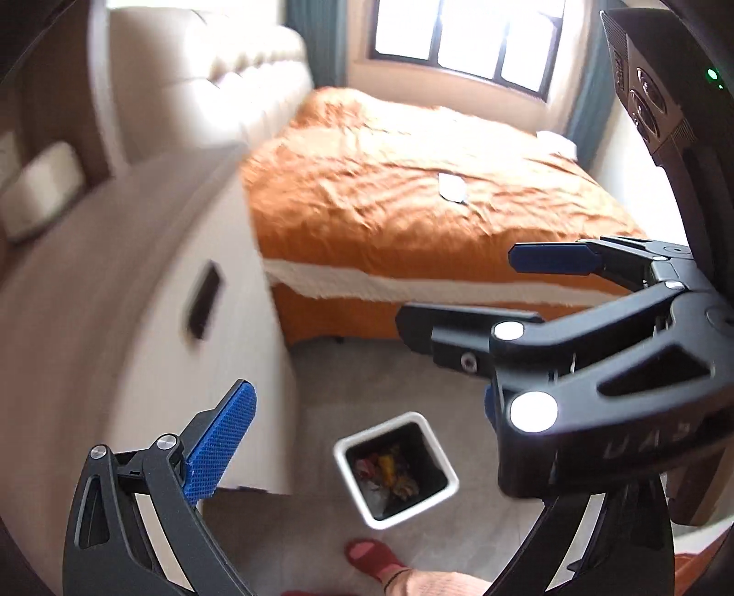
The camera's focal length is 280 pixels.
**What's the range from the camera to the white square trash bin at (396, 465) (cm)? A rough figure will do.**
roughly 69 cm

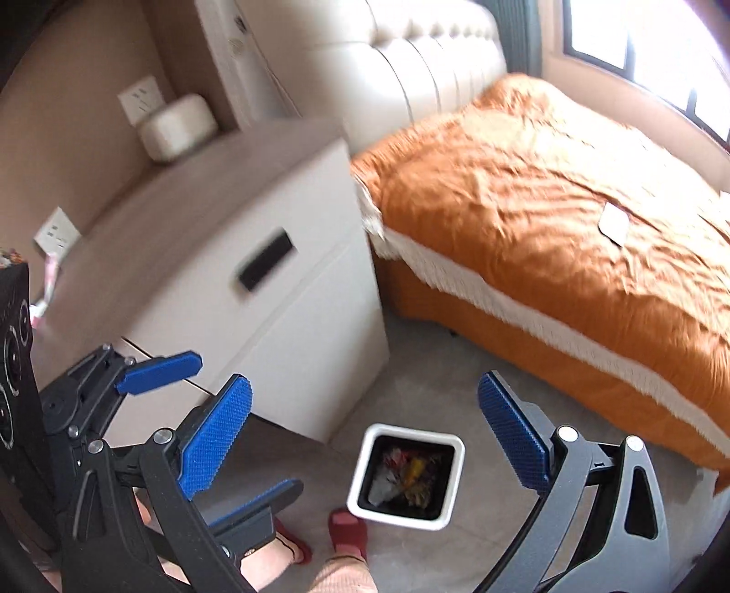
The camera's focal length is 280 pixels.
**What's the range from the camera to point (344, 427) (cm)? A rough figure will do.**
roughly 83 cm

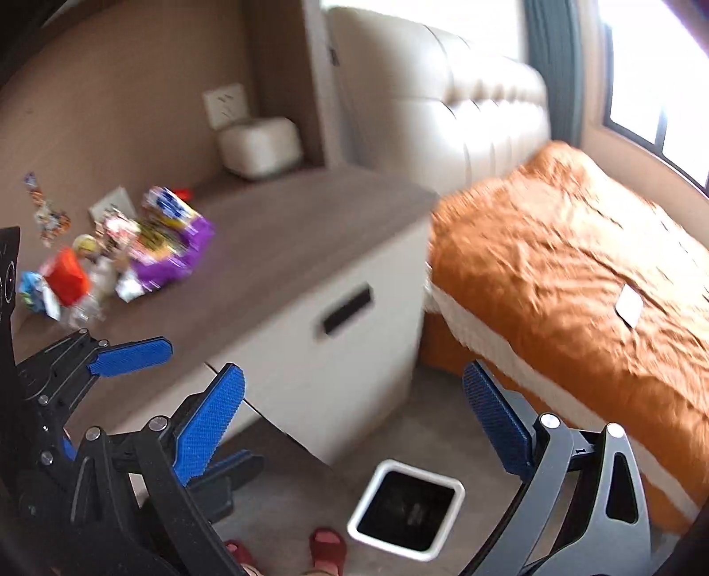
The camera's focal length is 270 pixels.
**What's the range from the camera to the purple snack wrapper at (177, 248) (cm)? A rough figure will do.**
roughly 24 cm

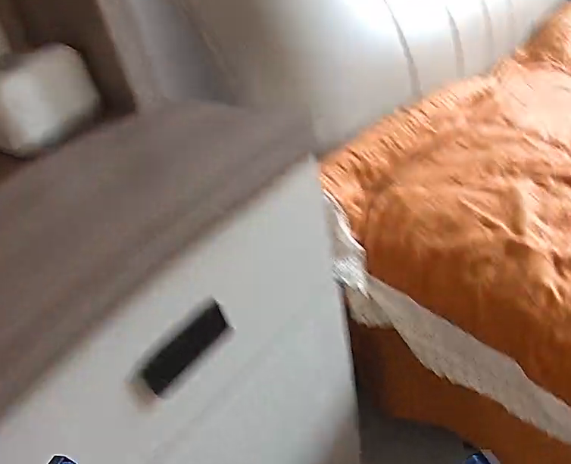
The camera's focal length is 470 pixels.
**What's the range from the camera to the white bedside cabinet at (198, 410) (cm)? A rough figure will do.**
roughly 34 cm

